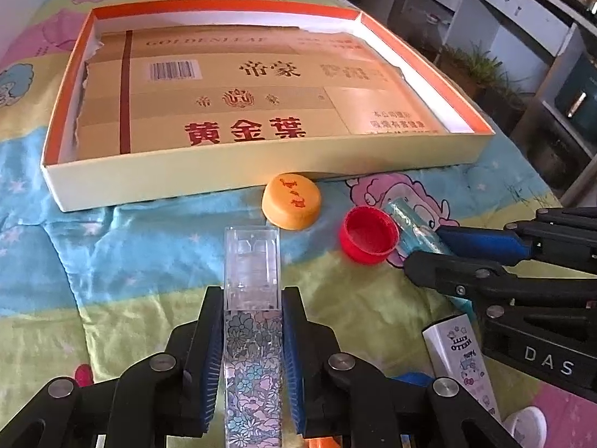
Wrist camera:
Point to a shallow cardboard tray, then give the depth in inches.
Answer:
262,172, 6.8 in
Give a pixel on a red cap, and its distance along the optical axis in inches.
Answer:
369,234, 6.3 in
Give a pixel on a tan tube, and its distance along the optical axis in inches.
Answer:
No tan tube in view
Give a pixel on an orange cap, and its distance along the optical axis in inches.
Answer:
290,200, 6.5 in
